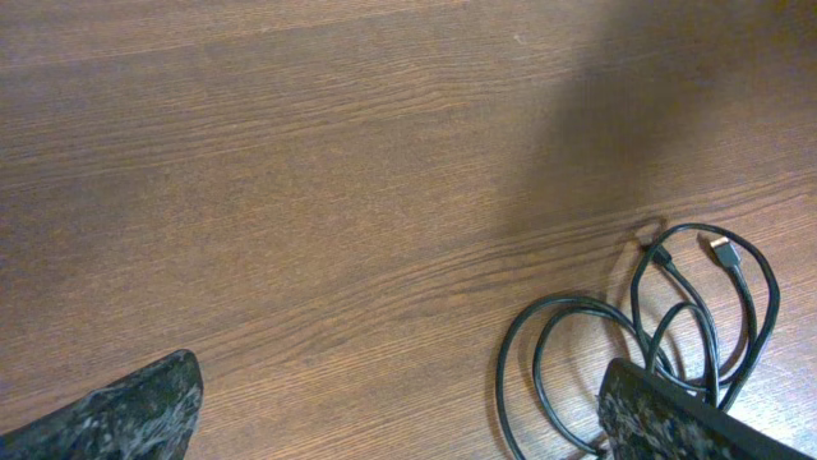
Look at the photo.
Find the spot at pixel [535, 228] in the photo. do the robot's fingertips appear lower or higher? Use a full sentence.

In the photo, the robot's fingertips appear lower than the spot at pixel [535, 228].

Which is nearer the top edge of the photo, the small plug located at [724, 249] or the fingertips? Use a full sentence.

The small plug located at [724, 249] is nearer the top of the photo than the fingertips.

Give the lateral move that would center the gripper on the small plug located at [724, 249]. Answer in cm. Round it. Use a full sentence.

Lining my fingers up with the small plug located at [724, 249] takes a sideways move of 28 centimetres to the right.

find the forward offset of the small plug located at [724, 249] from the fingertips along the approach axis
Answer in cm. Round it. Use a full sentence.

In the pointing direction, the distance still to close between the jaws and the small plug located at [724, 249] is 25 centimetres.

